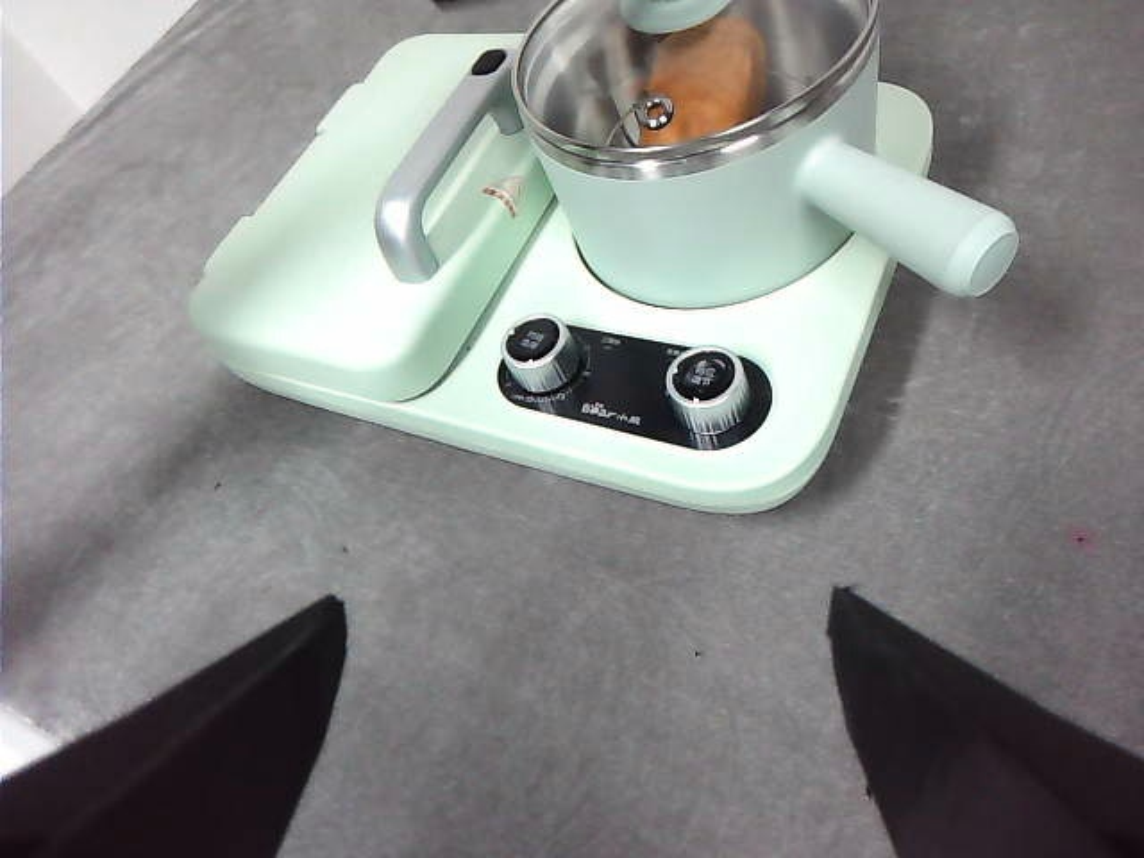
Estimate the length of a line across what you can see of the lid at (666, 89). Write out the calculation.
Physical size ≈ 13.8 cm
Endpoints: (515, 89), (844, 89)
Size in pixels = 844 − 515 = 329 px
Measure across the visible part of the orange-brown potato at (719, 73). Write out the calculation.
Physical size ≈ 5.2 cm
Endpoints: (651, 92), (765, 62)
Size in pixels = √((765 − 651)² + (92 − 62)²) = 118 px
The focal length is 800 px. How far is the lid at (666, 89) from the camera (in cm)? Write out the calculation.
Distance = focal length × physical size ÷ size in pixels = 800 × 13.8 ÷ 329 = 33.6 cm
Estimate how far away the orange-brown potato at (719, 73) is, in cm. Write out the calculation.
Distance = focal length × physical size ÷ size in pixels = 800 × 5.2 ÷ 118 = 35.3 cm
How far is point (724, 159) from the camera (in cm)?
30.9
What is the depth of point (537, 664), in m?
0.367
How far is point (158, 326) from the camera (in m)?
0.592
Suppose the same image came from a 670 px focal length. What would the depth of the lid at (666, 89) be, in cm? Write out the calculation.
Distance = focal length × physical size ÷ size in pixels = 670 × 13.8 ÷ 329 = 28.1 cm
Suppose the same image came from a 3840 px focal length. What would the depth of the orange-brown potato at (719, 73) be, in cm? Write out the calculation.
Distance = focal length × physical size ÷ size in pixels = 3840 × 5.2 ÷ 118 = 169.2 cm
